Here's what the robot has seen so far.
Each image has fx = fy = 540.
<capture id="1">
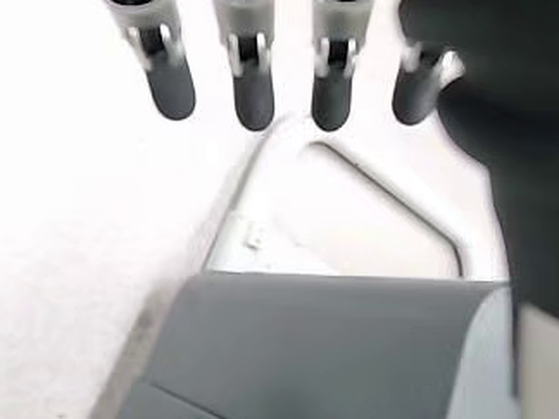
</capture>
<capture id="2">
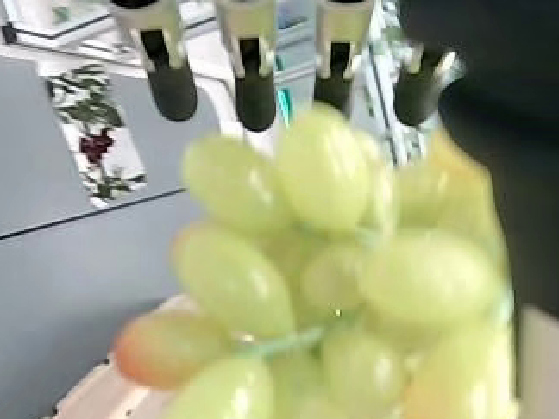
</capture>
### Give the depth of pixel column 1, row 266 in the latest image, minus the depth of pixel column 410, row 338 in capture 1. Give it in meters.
0.104 m

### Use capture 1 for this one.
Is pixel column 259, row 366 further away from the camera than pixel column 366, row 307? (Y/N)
Y

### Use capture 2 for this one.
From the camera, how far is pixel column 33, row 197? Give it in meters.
0.441 m

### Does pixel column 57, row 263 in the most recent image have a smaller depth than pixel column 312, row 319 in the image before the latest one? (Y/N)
N

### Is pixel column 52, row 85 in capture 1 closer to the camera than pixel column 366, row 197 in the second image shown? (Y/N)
N

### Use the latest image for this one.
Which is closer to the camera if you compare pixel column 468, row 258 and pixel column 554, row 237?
pixel column 554, row 237

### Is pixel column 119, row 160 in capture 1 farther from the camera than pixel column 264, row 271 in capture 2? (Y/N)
Y

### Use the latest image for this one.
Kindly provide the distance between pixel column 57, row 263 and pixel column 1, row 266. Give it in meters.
0.055 m

